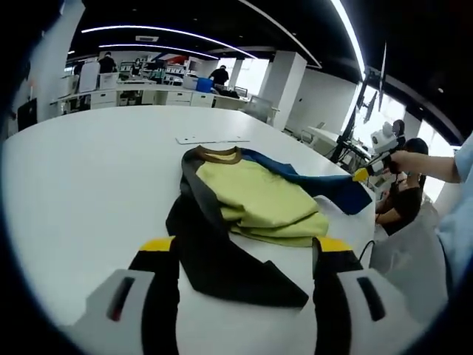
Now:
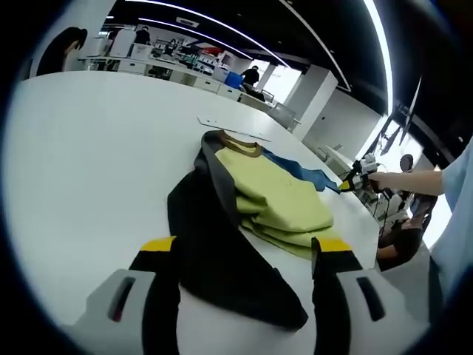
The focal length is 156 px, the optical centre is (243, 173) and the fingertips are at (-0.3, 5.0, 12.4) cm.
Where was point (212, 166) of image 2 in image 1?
[194, 186]
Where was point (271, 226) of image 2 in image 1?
[256, 227]
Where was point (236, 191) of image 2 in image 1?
[220, 204]
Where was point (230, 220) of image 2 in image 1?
[219, 229]
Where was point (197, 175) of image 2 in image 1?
[184, 198]
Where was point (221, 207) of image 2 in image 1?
[208, 221]
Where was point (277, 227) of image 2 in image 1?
[262, 226]
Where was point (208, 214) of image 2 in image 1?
[200, 229]
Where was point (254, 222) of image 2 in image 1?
[240, 226]
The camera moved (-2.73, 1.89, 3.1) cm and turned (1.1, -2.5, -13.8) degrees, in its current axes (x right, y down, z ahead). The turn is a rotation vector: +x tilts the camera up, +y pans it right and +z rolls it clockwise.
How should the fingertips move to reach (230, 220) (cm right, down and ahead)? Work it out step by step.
In image 1: (219, 229)
Lens distortion: too large to triangulate
Depth ~ 15.7 cm
Right of the camera = (x - centre x) * depth / focal length = (230 - 243) * 15.7 / 156 = -1.3 cm
Down from the camera = (y - centre y) * depth / focal length = (220 - 173) * 15.7 / 156 = 4.7 cm
Offset = (right, down, depth) - fingertips = (-1.3, 4.7, 15.7) - (-0.3, 5.0, 12.4) = (-1.0, -0.3, 3.3) cm
Between the fingers? no
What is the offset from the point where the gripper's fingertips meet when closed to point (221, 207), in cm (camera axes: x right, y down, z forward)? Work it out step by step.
In image 1: (208, 221)
Lens distortion: too large to triangulate
Depth ~ 16.2 cm
Right of the camera = (x - centre x) * depth / focal length = (221 - 243) * 16.2 / 156 = -2.3 cm
Down from the camera = (y - centre y) * depth / focal length = (207 - 173) * 16.2 / 156 = 3.5 cm
Offset = (right, down, depth) - fingertips = (-2.3, 3.5, 16.2) - (-0.3, 5.0, 12.4) = (-2.0, -1.5, 3.8) cm
Between the fingers? no
